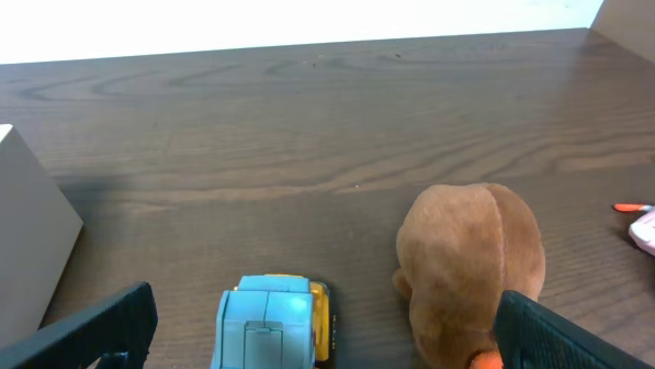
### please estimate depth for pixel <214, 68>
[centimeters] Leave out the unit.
51.3

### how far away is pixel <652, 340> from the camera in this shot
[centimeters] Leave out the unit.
22.9

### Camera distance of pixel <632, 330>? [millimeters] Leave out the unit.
234

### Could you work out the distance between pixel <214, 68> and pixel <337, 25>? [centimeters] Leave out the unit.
20.4

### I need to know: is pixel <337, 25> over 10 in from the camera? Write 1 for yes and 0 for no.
1

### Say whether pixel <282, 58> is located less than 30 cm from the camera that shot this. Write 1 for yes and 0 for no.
0

